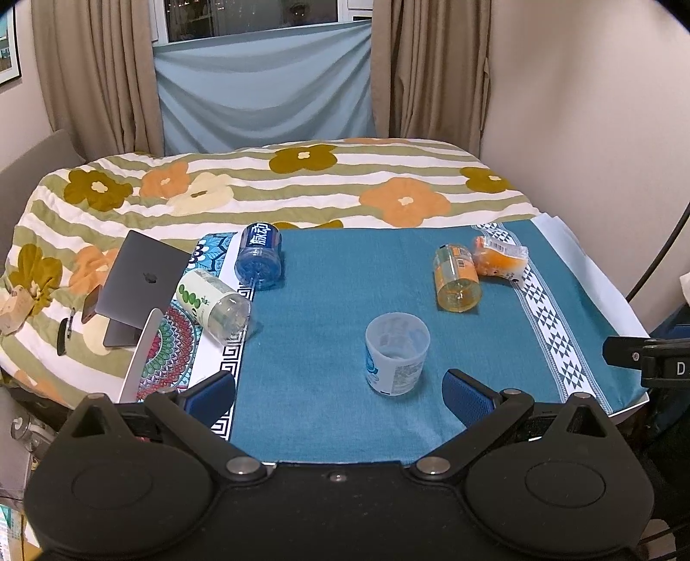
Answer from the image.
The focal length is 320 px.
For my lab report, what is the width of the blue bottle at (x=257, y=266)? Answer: 5.9 cm
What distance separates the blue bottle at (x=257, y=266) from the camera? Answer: 43.2 cm
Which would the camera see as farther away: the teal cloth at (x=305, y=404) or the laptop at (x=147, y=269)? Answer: the laptop
